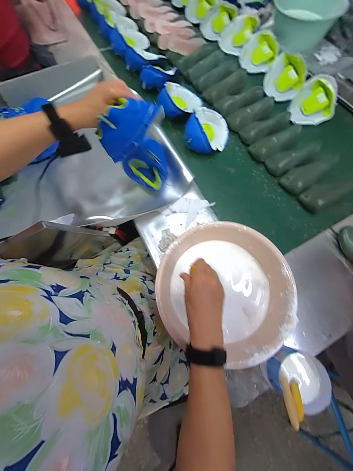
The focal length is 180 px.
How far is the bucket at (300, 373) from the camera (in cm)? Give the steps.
Opposite edges: (270, 358), (328, 406)
True size ≈ 17.0 cm
Apparent size = sqrt((328 - 270)^2 + (406 - 358)^2) = 75 px
Depth = focal length * true size / apparent size = 180 * 17.0 / 75 = 40.8 cm
